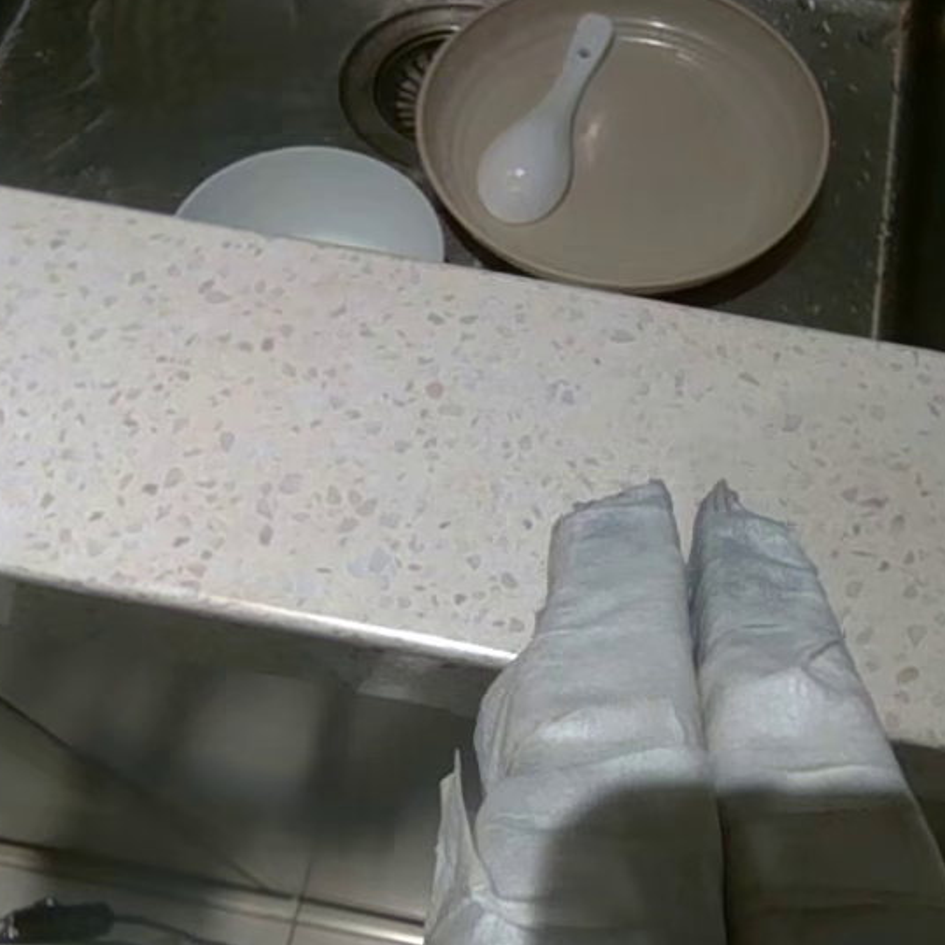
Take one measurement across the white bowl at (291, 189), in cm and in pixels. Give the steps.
Real size ≈ 10.6 cm
Edge pixels: (210, 176), (435, 212)
Size in pixels = √((435 − 210)² + (212 − 176)²) = 228 px
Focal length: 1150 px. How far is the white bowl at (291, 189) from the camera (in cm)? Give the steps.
Distance from the camera = focal length × real size ÷ size in pixels = 1150 × 10.6 ÷ 228 = 53.5 cm
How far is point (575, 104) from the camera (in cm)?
57.6
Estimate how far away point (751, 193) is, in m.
0.580
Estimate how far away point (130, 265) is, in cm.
28.8
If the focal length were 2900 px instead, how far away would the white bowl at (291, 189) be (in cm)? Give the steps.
Distance from the camera = focal length × real size ÷ size in pixels = 2900 × 10.6 ÷ 228 = 134.8 cm
